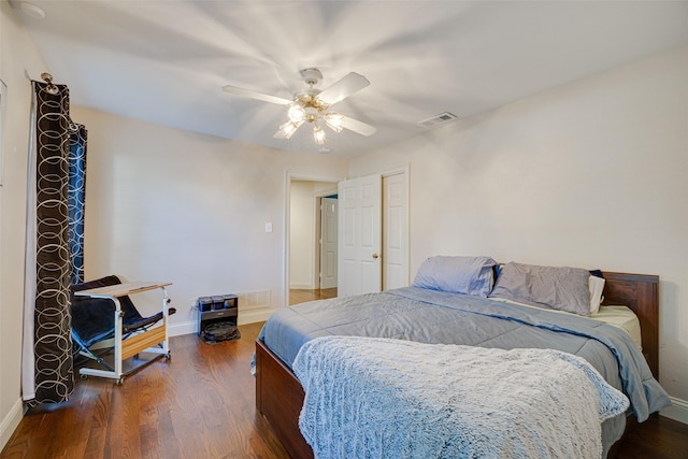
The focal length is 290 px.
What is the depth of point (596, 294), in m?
2.035
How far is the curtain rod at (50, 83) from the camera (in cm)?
188.5
